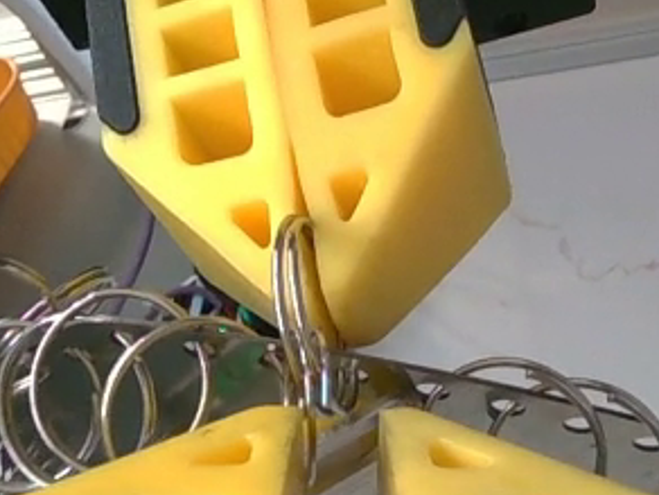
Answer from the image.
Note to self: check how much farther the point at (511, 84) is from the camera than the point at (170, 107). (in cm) 59.4 cm
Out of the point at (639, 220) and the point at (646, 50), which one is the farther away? the point at (646, 50)
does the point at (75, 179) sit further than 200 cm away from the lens no
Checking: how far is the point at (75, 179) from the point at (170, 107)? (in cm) 70.5 cm
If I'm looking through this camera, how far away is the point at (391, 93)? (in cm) 11.3 cm
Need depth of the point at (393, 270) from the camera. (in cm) 10.8 cm
